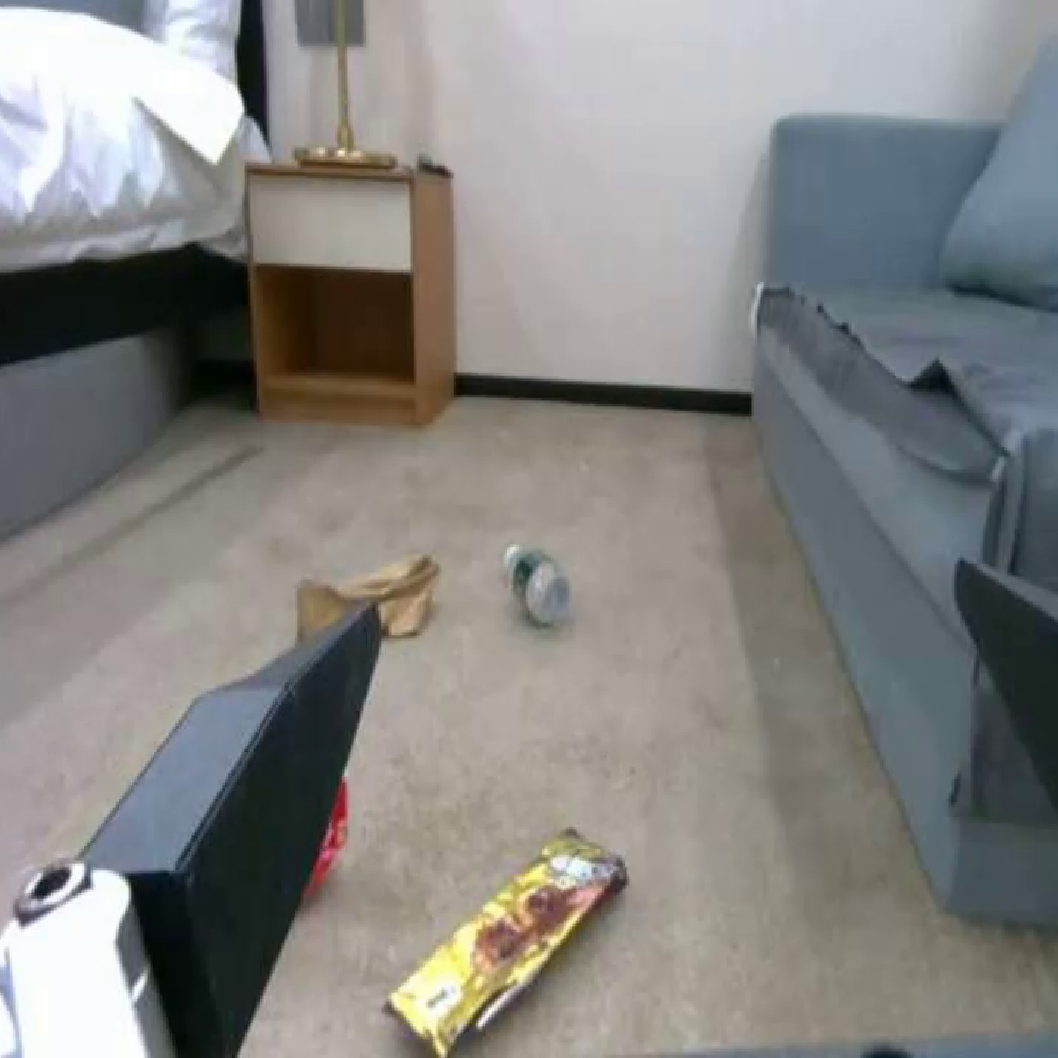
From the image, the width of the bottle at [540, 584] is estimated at 7.3 cm.
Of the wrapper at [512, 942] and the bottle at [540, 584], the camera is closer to the wrapper.
